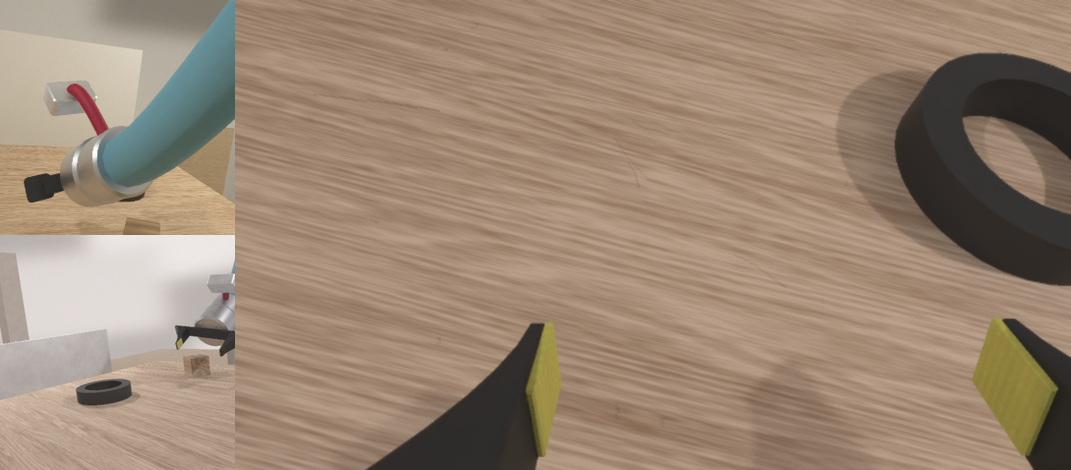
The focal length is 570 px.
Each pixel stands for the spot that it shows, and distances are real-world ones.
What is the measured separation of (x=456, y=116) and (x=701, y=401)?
15.0 centimetres

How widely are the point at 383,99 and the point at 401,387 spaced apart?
123 mm

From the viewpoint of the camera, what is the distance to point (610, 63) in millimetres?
266

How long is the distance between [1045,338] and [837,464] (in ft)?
0.336

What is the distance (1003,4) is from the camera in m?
0.338

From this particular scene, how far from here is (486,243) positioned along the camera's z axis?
20.6 cm

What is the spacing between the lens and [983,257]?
23.1 centimetres

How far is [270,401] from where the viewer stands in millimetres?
169

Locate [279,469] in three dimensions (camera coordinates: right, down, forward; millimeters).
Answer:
(-104, 65, 160)

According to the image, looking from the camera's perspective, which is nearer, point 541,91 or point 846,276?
point 846,276

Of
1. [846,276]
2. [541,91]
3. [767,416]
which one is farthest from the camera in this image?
[541,91]

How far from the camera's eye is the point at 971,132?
10.78 inches

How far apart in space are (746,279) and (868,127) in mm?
107

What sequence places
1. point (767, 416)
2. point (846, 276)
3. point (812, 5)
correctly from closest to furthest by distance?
point (767, 416) → point (846, 276) → point (812, 5)

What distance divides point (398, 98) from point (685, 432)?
0.175m

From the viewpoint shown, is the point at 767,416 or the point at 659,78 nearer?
the point at 767,416

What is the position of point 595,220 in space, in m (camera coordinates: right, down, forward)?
(-0.022, -0.006, 0.218)

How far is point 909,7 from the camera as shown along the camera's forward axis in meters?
0.323

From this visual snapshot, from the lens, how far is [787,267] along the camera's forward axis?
21.8 centimetres

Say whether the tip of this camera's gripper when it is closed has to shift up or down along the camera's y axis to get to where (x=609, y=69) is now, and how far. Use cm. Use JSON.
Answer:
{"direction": "up", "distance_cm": 10.0}

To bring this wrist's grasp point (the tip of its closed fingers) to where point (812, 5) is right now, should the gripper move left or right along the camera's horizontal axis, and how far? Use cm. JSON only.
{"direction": "right", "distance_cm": 6.3}

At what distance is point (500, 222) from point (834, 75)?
7.01 inches

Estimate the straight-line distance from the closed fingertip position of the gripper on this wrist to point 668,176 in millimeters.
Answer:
126

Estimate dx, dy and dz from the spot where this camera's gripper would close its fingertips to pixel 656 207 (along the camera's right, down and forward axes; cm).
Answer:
(-2.2, -3.5, 10.7)

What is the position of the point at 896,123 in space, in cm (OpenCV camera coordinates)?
(11.5, -5.3, 27.0)

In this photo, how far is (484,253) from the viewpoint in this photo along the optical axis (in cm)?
20.4

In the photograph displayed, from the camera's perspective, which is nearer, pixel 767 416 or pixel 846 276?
pixel 767 416
